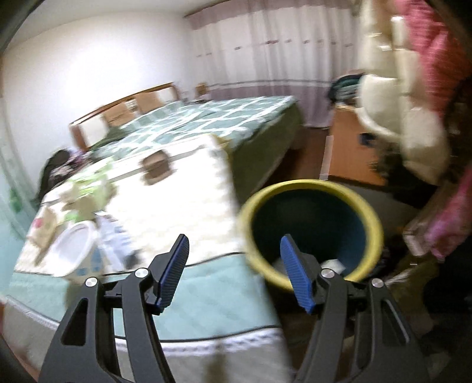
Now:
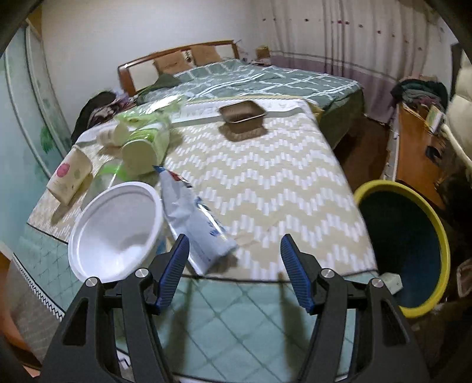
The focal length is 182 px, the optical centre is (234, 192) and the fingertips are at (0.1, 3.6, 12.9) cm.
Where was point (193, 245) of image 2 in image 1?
[116, 253]
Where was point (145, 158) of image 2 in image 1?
[90, 207]
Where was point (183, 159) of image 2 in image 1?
[116, 204]
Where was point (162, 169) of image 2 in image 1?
[99, 212]
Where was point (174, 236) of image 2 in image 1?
[105, 250]
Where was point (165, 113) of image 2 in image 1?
[103, 172]
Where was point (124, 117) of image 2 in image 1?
[74, 180]
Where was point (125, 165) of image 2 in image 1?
[78, 214]
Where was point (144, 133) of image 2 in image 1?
[87, 191]
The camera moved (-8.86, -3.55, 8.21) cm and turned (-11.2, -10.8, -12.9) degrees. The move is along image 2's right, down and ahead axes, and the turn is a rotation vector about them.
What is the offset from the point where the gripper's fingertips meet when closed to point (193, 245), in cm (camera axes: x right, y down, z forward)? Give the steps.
Match in image 1: (116, 253)
Lens distortion: too large to triangulate
Depth ≈ 14.1 cm
Right of the camera ≈ -3.3 cm
Down from the camera ≈ 4.3 cm
Offset = (right, down, depth) - fingertips = (-3.3, 4.3, 14.1) - (0.1, 3.6, 12.9) = (-3.4, 0.7, 1.2) cm
Would the fingertips close on that exact spot? maybe
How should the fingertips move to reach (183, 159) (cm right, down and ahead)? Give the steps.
Match in image 1: (116, 204)
Lens distortion: too large to triangulate
Depth ≈ 25.2 cm
Right of the camera ≈ -7.4 cm
Down from the camera ≈ -4.8 cm
Offset = (right, down, depth) - fingertips = (-7.4, -4.8, 25.2) - (0.1, 3.6, 12.9) = (-7.5, -8.4, 12.3) cm
Would the fingertips close on that exact spot? no
